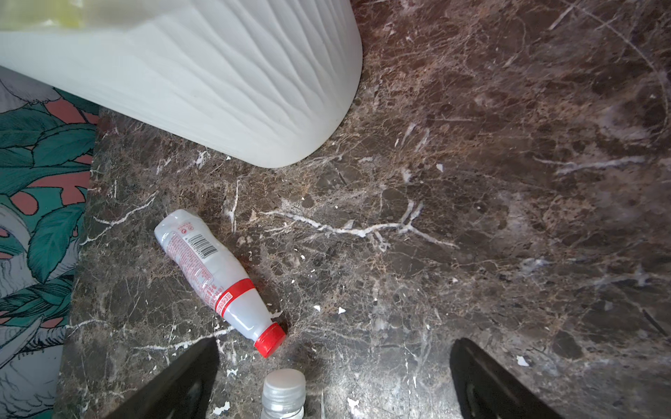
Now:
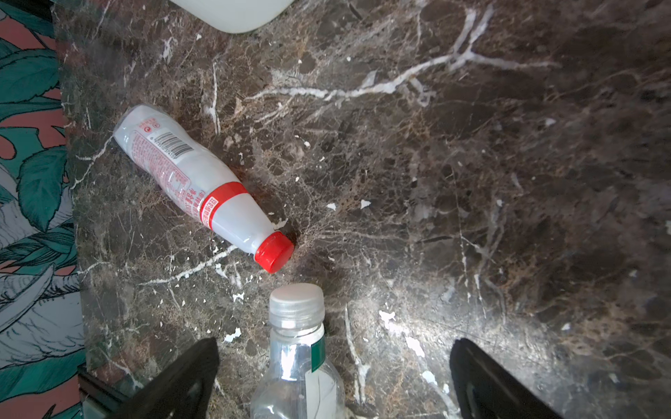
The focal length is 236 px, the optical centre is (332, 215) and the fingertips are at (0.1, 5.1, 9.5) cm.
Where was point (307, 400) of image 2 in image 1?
out of view
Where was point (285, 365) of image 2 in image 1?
out of view
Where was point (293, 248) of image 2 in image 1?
[284, 337]
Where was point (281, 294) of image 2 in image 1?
[273, 380]
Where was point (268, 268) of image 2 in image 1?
[265, 354]
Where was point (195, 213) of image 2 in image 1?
[212, 302]
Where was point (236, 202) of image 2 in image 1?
[246, 297]
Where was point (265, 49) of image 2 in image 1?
[278, 182]
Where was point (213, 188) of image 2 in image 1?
[229, 285]
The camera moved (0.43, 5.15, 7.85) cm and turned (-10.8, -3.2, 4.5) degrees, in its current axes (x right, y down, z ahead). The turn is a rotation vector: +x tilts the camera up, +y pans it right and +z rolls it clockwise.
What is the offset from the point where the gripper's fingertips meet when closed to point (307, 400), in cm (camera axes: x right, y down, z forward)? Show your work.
In image 1: out of view, so can't triangulate
Depth by eye ≈ 15.4 cm
Right of the camera ≈ -1.6 cm
Down from the camera ≈ 11.3 cm
Offset = (right, down, depth) − fingertips = (-1.6, 11.3, 15.4) − (0.1, 5.1, 9.5) = (-1.7, 6.2, 5.9) cm
Between the fingers? no
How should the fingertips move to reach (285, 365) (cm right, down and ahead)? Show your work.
In image 1: out of view, so can't triangulate
Depth by eye ≈ 15.9 cm
Right of the camera ≈ -3.2 cm
Down from the camera ≈ 9.5 cm
Offset = (right, down, depth) − fingertips = (-3.2, 9.5, 15.9) − (0.1, 5.1, 9.5) = (-3.3, 4.4, 6.4) cm
Between the fingers? no
